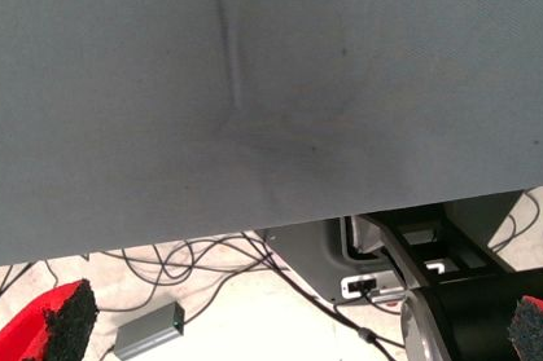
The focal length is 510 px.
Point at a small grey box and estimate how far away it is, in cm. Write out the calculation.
Position in the image: (156, 328)
Endpoints: (116, 346), (183, 316)
Size in the image = sqrt((183 - 116)^2 + (346 - 316)^2) = 73 px
Real size ≈ 21.5 cm
Depth = focal length * real size / size in the image = 510 * 21.5 / 73 = 150.2 cm
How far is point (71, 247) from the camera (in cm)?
24.8
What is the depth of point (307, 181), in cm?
24.0
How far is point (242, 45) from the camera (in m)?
0.204
